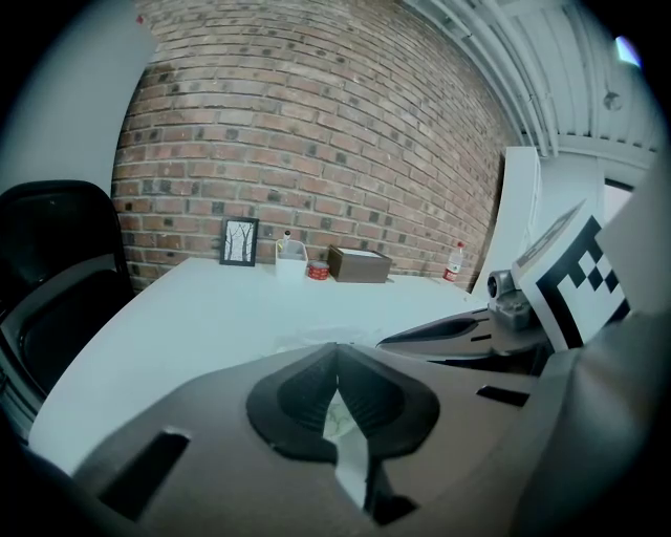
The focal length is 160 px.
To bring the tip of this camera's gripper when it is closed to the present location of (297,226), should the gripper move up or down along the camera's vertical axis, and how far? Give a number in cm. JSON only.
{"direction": "up", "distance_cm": 19.1}

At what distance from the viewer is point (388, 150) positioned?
1.706ft

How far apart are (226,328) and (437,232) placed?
0.949m

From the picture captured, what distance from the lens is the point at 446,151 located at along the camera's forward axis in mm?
601

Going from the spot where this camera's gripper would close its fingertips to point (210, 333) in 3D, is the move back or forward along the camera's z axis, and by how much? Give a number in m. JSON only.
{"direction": "forward", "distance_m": 0.092}

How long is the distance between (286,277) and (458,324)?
1.331ft

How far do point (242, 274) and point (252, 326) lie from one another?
0.726 ft

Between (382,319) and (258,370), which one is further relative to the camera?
(382,319)

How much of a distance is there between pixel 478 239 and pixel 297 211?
1.289 metres

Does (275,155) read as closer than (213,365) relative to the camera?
No

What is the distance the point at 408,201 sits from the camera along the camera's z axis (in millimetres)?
630

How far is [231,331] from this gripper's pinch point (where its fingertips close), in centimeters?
21.4

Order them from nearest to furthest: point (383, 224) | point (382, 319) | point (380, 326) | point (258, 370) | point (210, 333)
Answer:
point (258, 370) < point (210, 333) < point (380, 326) < point (382, 319) < point (383, 224)

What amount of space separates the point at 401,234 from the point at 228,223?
26.59 inches

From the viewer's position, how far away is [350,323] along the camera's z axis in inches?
12.38

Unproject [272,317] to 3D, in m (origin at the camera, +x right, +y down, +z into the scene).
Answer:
(-0.119, 0.097, 0.282)

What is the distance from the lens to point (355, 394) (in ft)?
0.260

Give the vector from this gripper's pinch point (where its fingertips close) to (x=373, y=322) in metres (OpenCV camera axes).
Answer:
(0.078, 0.070, 0.222)

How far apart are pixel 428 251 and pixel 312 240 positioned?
0.619 metres

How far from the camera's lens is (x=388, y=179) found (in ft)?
1.855

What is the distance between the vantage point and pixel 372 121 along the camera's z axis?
459 mm

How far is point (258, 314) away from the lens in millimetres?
279

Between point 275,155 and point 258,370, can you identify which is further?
point 275,155

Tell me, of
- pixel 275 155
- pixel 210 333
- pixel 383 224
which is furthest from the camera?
pixel 383 224

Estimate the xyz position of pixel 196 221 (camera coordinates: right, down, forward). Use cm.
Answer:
(-44.0, -14.2, 40.0)

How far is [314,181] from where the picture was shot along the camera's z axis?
485 mm

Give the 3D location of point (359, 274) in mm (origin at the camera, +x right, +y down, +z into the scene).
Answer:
(80, 26, 515)
